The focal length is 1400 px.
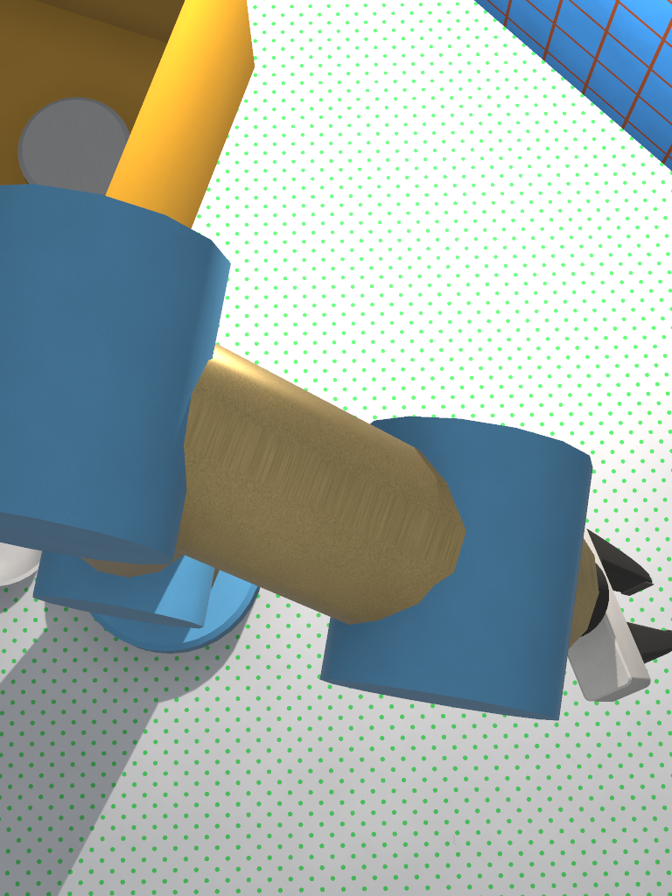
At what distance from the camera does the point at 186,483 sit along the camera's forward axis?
0.493m

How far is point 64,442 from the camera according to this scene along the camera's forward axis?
450 mm

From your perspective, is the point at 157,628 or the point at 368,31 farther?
the point at 368,31

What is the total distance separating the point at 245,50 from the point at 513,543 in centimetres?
60.4

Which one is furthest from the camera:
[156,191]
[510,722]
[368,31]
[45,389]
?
[368,31]

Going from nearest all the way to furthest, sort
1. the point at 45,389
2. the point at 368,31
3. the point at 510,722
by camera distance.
the point at 45,389 < the point at 510,722 < the point at 368,31

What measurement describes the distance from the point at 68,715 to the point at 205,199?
1.304 feet

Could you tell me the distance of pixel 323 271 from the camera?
1056 millimetres

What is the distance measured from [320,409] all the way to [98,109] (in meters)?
0.586

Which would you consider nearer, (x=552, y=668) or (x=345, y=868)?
(x=552, y=668)

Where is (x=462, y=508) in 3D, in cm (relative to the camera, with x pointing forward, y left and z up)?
(55.8, -5.0, -2.4)

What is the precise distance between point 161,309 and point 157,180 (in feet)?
1.538

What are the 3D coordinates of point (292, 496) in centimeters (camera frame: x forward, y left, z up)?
(51.1, 1.6, -1.8)

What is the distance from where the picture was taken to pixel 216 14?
0.925 metres

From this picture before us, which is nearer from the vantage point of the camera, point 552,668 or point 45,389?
point 45,389

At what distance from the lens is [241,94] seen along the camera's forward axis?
107.6 cm

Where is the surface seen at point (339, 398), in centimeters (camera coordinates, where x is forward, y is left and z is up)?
(103.5, -0.2, 3.7)

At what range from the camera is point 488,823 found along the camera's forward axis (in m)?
0.972

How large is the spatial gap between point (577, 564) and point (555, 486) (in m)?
0.041

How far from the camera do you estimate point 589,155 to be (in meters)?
1.075

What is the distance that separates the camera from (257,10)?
110.0 cm

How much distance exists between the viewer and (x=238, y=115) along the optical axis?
108.2 centimetres

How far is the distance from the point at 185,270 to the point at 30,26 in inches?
27.41
